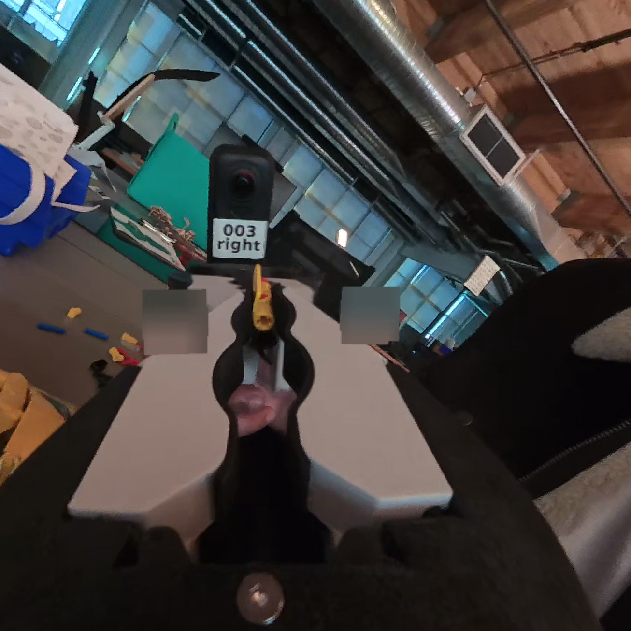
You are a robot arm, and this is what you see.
What's the depth of point column 580, row 514 in this frame (centimetres)? The estimated depth of point column 580, row 514 from the camera is 28.6 cm.
Which is farther from the spot the photo was taken from, point column 317, row 342 or point column 608, row 296? Looking at point column 317, row 342 and point column 608, row 296, the one further back is point column 608, row 296.
What's the depth to point column 4, row 405 (centimetres)? In this image, the depth of point column 4, row 405 is roughly 17.8 cm.
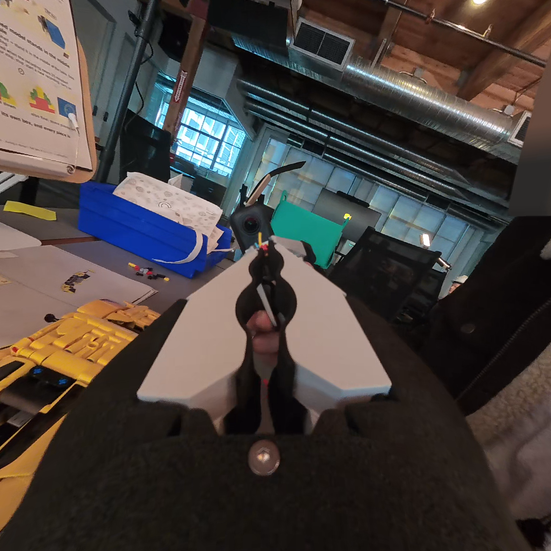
What's the depth of point column 237, row 381 in this frame (centimetres)? The estimated depth of point column 237, row 381 from the camera is 6.9 cm.
Which is farther from the spot the photo was taken from, point column 390, row 390 or point column 505, row 305? Looking at point column 390, row 390 and point column 505, row 305, the one further back is point column 505, row 305.
What's the depth to point column 460, row 148 (centimetres)? In this image, the depth of point column 460, row 148 is roughly 451.3 cm.
